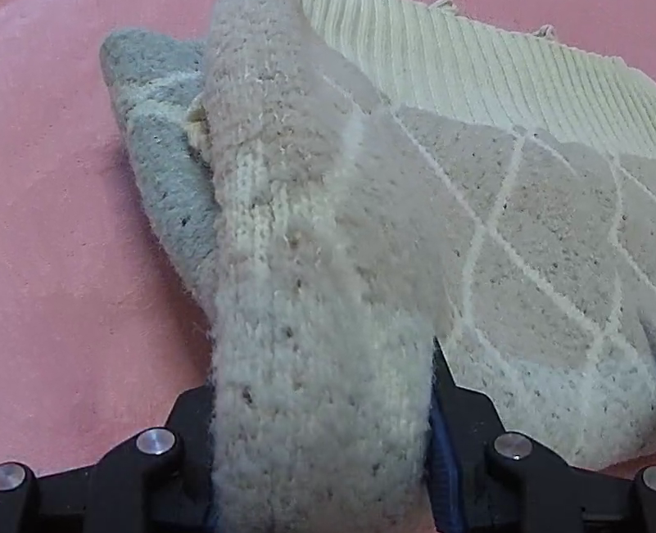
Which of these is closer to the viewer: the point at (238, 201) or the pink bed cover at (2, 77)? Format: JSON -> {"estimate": "point at (238, 201)"}
